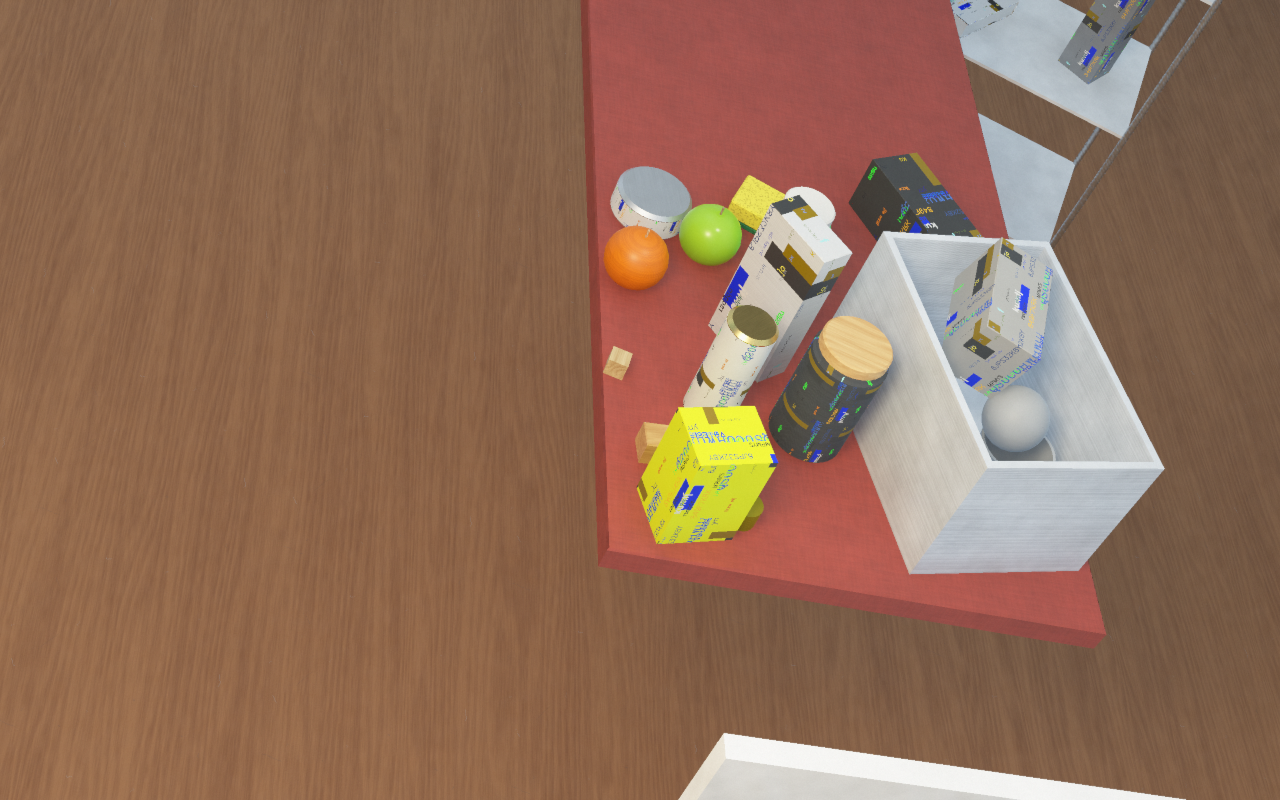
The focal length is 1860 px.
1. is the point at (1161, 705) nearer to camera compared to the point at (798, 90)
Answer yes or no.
no
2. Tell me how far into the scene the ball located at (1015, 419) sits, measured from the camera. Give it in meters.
1.82 meters
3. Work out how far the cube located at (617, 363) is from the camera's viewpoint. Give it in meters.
1.85 meters
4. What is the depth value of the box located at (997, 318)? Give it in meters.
1.78 meters
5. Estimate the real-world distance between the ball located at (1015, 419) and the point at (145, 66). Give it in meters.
1.99 meters
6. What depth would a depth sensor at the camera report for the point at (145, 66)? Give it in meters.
3.26 meters
